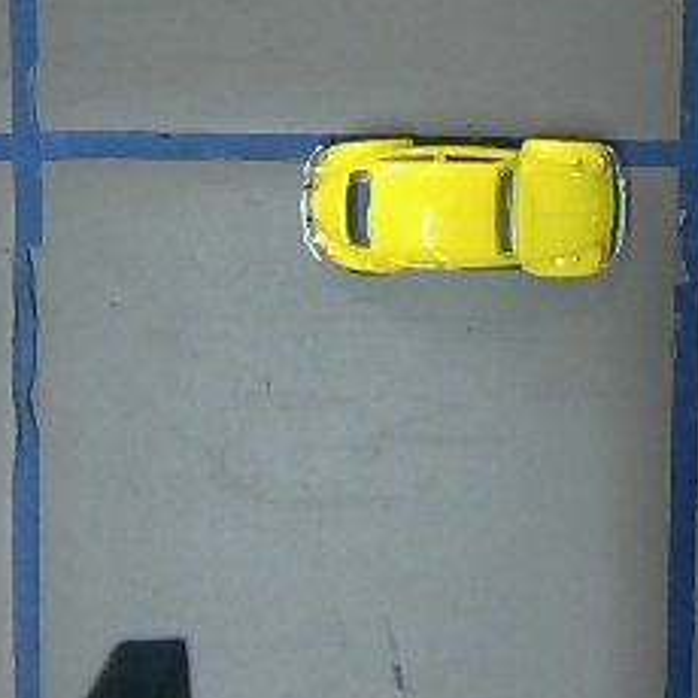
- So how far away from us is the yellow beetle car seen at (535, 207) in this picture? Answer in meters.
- Roughly 0.472 m from the viewpoint.
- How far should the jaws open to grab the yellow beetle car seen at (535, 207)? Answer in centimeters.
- Approximately 4.3 cm.
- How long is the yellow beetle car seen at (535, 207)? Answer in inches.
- Best guess, 4.4 in.
